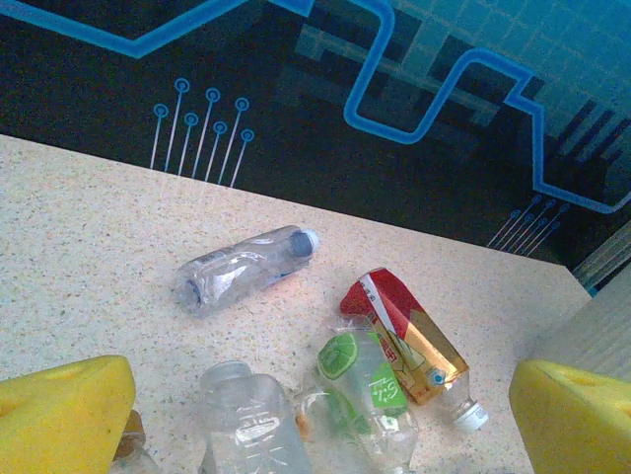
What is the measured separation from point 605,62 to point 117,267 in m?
0.68

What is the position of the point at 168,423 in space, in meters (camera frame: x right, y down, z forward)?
(-0.114, 0.144, 0.294)

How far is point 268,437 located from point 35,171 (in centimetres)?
40.4

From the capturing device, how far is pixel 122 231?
0.42m

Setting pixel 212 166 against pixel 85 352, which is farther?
pixel 212 166

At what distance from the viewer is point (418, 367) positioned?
1.236ft

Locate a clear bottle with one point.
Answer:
(242, 272)

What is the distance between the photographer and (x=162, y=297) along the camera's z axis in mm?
376

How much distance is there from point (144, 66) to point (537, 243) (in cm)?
75.0

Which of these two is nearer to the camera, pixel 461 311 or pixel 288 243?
pixel 288 243

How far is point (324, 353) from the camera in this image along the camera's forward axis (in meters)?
0.36

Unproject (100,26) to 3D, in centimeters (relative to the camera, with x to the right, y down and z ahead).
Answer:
(-23.0, -22.4, 40.5)

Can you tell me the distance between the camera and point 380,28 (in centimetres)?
45.4

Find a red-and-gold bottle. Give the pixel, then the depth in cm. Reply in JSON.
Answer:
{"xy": [404, 337], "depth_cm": 38.7}

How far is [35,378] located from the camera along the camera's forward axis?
76 millimetres

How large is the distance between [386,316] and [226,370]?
0.609 feet

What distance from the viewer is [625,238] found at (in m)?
0.76

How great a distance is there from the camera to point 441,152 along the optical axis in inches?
22.97

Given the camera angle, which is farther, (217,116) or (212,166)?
(212,166)

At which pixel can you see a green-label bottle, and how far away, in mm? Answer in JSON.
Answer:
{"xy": [360, 380], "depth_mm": 328}
